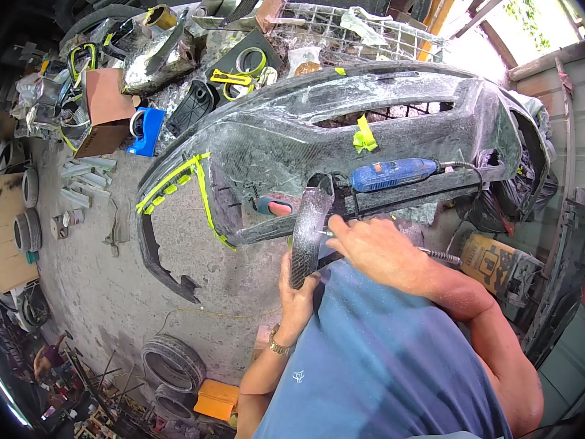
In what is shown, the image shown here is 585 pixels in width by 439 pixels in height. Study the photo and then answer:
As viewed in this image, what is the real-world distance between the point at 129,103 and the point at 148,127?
143 millimetres

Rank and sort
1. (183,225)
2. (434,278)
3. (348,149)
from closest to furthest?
(434,278)
(348,149)
(183,225)

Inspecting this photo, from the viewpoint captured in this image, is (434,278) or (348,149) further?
(348,149)

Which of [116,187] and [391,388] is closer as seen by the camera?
[391,388]

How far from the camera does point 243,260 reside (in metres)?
1.492

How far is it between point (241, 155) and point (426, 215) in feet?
1.601

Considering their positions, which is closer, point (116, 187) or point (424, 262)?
point (424, 262)

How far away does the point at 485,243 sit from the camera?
1052 millimetres

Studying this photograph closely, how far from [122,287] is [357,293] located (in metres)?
2.433

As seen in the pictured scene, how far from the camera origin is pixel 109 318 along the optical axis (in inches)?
76.23

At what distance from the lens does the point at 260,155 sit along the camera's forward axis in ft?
1.466

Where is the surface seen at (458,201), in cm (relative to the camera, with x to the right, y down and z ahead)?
(117.7, -12.7, 127.0)

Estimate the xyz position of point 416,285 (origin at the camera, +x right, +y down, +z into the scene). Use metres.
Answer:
(0.147, 0.079, 0.230)

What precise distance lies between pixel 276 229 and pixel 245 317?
133.6 cm

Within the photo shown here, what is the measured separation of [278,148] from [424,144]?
303 millimetres

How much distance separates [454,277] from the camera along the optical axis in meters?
0.243

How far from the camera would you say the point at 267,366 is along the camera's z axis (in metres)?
0.344

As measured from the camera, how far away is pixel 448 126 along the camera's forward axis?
1.189 feet

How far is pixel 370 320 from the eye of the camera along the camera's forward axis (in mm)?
264

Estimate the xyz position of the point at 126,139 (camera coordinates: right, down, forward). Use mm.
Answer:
(-632, -301, 642)

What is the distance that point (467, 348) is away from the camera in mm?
162

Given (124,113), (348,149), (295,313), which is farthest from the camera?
(124,113)

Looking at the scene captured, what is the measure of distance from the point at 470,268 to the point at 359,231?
1458mm
